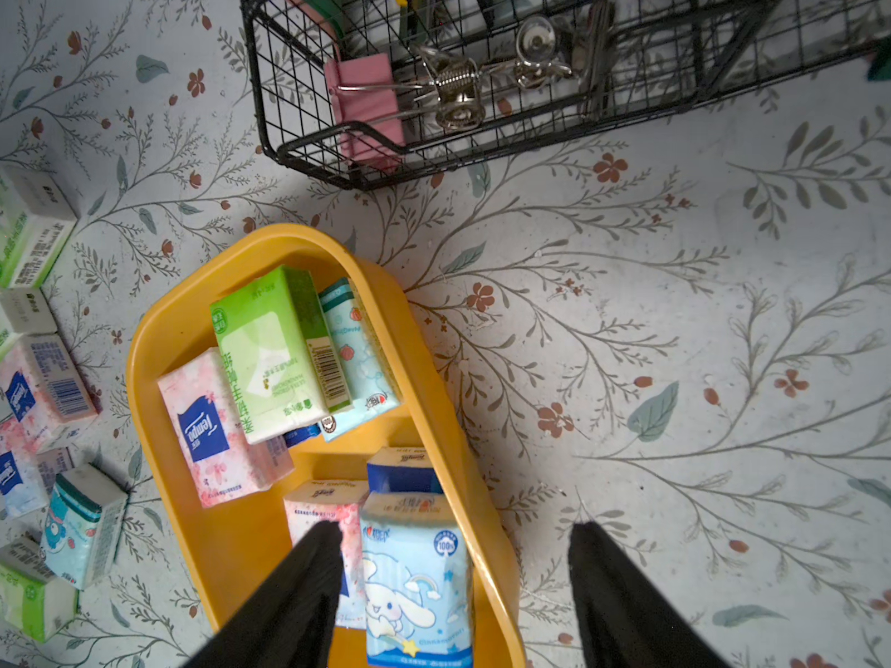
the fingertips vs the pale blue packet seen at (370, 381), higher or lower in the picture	Lower
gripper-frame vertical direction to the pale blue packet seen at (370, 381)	Down
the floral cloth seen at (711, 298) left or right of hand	Right
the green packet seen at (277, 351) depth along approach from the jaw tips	10.0cm
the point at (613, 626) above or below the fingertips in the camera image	Below
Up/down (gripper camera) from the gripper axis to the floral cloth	Up
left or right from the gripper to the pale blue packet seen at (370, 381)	Left
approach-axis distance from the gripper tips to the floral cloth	11.2cm
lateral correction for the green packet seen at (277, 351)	Left 9.2cm
